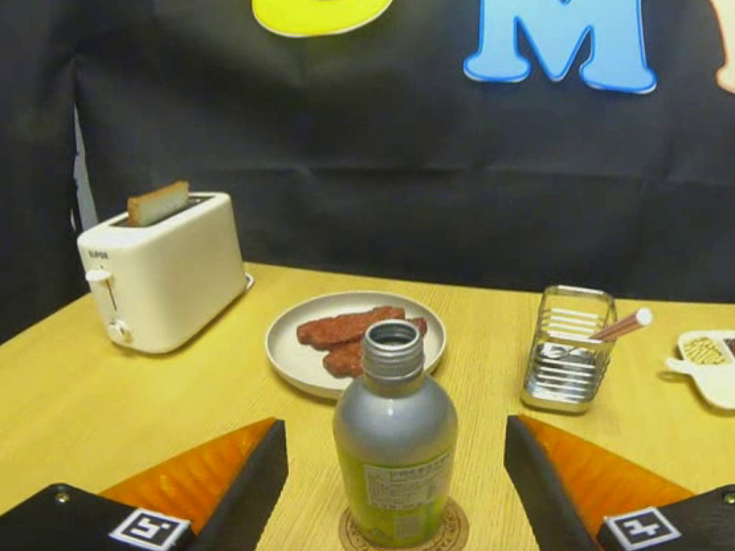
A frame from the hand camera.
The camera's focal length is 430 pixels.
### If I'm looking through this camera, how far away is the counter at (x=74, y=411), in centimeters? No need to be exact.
About 35 cm.

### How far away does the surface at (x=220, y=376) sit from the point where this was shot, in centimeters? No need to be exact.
It's 41 cm away.

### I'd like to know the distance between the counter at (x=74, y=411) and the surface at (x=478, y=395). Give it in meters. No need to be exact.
Best guess: 0.41 m.

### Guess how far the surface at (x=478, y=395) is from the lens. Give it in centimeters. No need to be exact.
It's roughly 36 cm from the lens.

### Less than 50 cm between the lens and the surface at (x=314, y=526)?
Yep.

